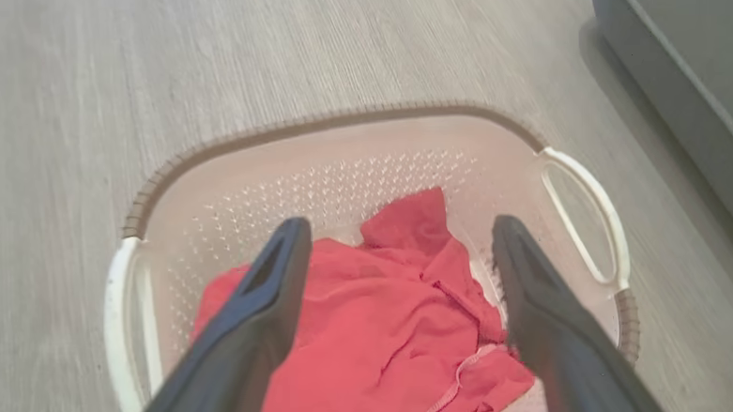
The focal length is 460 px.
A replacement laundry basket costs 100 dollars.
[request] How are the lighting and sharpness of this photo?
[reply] The scene is brightly lit, but the image looks soft and a little hazy.
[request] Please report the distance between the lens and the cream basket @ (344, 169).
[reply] About 38.2 centimetres.
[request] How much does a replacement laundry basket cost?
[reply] 100 dollars
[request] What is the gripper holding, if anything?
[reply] Nothing; its fingers are open.
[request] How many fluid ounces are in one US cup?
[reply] 8 fluid ounces
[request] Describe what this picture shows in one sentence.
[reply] A two-fingered gripper is positioned above a pale plastic basket with red fabric inside, standing on a light wood-look floor.
